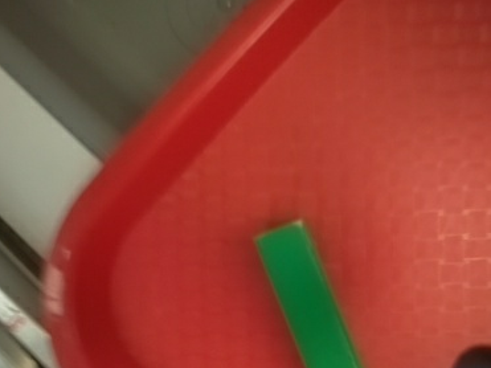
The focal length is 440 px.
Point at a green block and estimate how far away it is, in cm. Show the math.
Pixel: (286, 246)
Opposite edges: (294, 335), (342, 316)
Size in pixels = √((342 − 294)² + (335 − 316)²) = 52 px
Real size ≈ 1.6 cm
Depth = focal length × real size ÷ size in pixels = 440 × 1.6 ÷ 52 = 13.5 cm
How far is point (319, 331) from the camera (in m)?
0.138
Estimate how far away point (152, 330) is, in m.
0.164
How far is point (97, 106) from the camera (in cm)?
17.8
